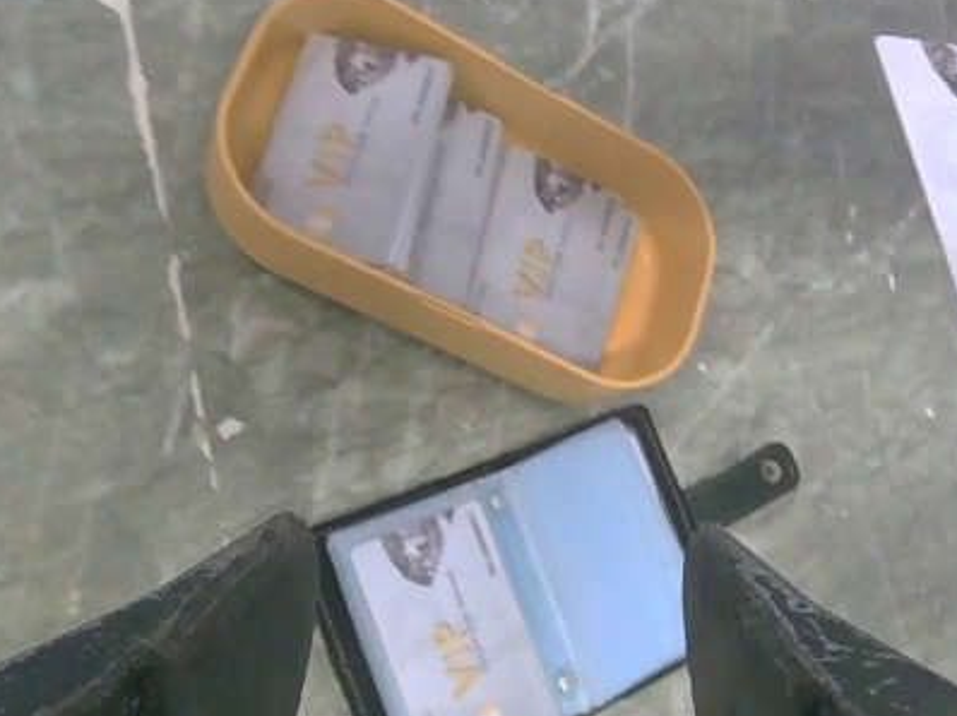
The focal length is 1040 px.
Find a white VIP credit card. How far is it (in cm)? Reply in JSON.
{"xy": [342, 179], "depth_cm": 36.7}
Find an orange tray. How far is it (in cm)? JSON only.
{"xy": [342, 10], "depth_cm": 36.9}
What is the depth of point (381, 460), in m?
0.38
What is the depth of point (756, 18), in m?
0.51
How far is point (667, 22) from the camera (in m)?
0.48
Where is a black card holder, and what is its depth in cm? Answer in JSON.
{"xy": [758, 479], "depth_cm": 45.1}
